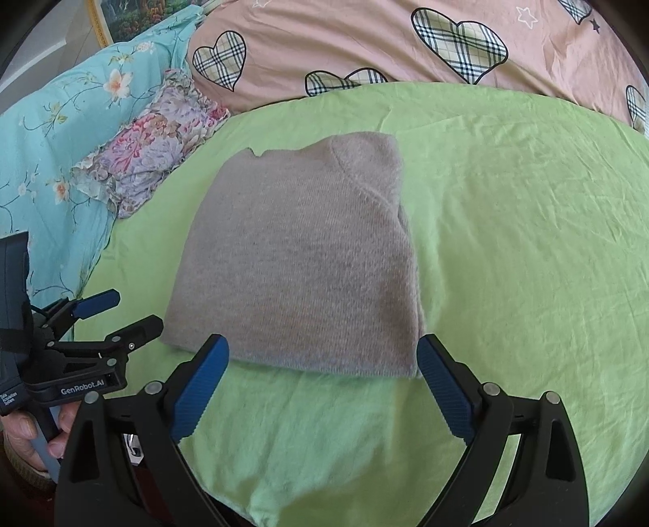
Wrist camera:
What is the depth value of the spot at pixel (x=311, y=224) (millimetres)? Tell me briefly. The distance between the lens and the spot at pixel (x=311, y=224) is 198 mm.
What's the distance from my viewpoint to the spot at pixel (x=337, y=444) (millimetres)? Tell me briefly. From where the picture was taken, the spot at pixel (x=337, y=444) is about 139 mm away.
How far is the spot at pixel (x=355, y=355) from where the picture was taken (millimetres)? Tell me briefly. The distance from the camera to the spot at pixel (x=355, y=355) is 153 mm.
farther from camera: the spot at pixel (x=513, y=318) than the spot at pixel (x=219, y=67)? no
